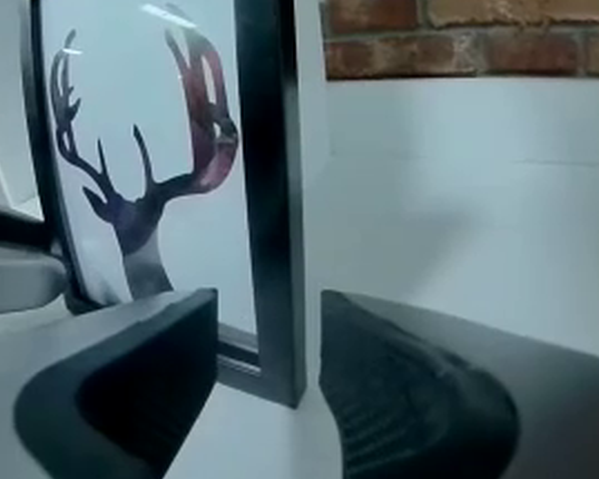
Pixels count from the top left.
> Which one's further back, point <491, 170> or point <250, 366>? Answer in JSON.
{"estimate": "point <491, 170>"}
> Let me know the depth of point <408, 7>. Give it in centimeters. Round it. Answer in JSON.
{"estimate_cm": 31}
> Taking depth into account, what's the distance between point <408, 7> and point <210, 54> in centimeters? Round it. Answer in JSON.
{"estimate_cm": 33}
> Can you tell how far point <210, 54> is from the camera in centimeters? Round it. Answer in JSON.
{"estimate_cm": 9}
